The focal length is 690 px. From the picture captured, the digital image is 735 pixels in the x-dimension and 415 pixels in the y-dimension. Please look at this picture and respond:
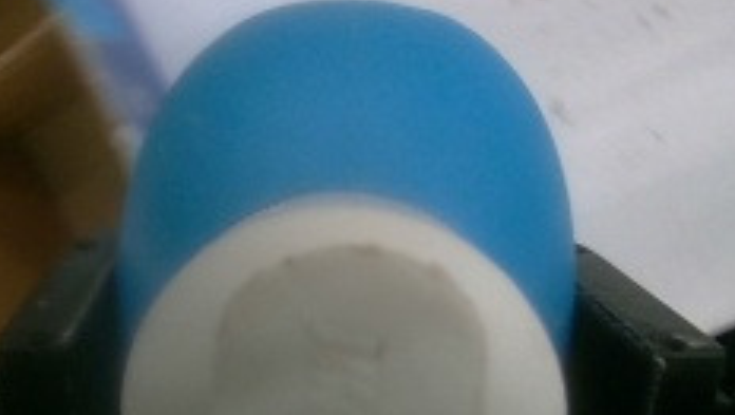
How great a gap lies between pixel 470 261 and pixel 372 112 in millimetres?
22

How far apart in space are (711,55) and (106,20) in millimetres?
330

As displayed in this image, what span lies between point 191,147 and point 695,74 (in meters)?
0.408

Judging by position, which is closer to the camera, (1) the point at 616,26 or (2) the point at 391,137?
(2) the point at 391,137

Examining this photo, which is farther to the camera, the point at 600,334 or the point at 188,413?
the point at 600,334

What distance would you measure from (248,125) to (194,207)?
11 millimetres

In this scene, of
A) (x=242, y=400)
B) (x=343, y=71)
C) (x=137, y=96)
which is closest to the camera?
(x=242, y=400)

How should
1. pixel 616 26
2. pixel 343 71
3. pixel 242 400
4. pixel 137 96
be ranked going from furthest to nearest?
pixel 616 26 > pixel 137 96 > pixel 343 71 > pixel 242 400

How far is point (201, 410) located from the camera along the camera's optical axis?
0.059 meters

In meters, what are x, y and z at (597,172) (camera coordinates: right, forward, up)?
(0.129, 0.425, 0.019)

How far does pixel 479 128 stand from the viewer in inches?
3.17

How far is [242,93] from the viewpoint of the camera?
7.7 cm

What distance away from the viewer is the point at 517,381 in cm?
6.2

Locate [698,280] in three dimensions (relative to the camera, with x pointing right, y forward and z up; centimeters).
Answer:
(19.1, 43.7, -4.4)

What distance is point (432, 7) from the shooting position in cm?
40.8

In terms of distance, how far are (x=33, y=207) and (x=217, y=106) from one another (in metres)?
0.326

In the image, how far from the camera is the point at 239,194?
0.070 metres

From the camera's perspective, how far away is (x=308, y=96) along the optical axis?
77 millimetres

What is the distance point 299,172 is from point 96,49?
0.702ft

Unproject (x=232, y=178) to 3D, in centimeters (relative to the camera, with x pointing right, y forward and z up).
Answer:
(-1.4, 7.1, 0.3)

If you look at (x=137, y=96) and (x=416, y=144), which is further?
(x=137, y=96)

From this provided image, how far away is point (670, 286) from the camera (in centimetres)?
43.6

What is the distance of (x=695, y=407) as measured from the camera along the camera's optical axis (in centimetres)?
7.5
